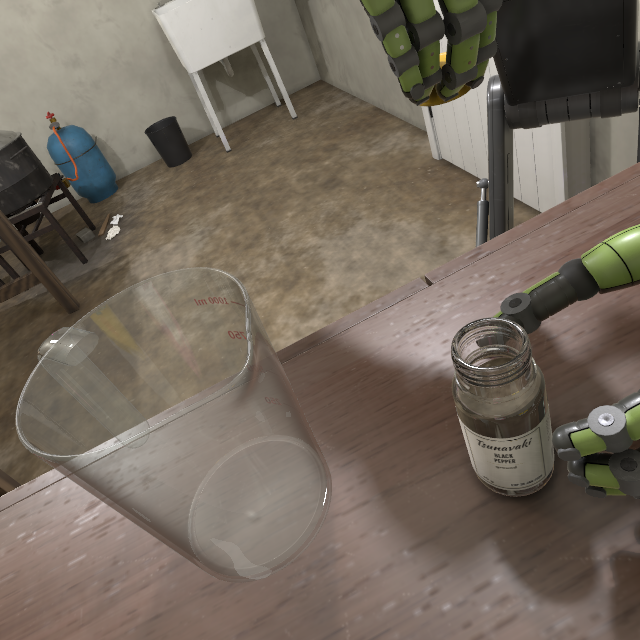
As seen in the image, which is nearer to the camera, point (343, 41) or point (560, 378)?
point (560, 378)

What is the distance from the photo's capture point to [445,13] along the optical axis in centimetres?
26.9

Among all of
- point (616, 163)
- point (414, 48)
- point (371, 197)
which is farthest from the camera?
point (371, 197)

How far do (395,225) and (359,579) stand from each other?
1.930 m

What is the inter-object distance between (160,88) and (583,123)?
3.028m

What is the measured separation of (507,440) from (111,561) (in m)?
0.264

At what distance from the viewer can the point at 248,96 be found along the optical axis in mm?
3868

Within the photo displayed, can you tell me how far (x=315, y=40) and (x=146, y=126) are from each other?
1.349 meters

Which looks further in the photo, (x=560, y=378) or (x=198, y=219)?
(x=198, y=219)

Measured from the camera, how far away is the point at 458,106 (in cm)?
200.8

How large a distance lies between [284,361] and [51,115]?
3.652 m

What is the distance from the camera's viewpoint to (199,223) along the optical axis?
2.794 m

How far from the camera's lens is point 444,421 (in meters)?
0.330

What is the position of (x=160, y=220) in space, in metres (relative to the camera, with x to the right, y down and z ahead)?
(-0.927, -0.578, 3.014)

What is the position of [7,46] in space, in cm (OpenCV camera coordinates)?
(-195.9, -171.4, 325.2)

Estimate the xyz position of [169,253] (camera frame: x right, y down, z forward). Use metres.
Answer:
(-0.769, -0.340, 2.650)

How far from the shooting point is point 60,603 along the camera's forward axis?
12.96 inches

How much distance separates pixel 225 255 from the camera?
2.427 m

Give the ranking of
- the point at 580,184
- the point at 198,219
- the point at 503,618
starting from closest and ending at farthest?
1. the point at 503,618
2. the point at 580,184
3. the point at 198,219

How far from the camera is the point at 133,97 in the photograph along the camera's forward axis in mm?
3626

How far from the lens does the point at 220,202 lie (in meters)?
2.904

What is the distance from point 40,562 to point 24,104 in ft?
12.782
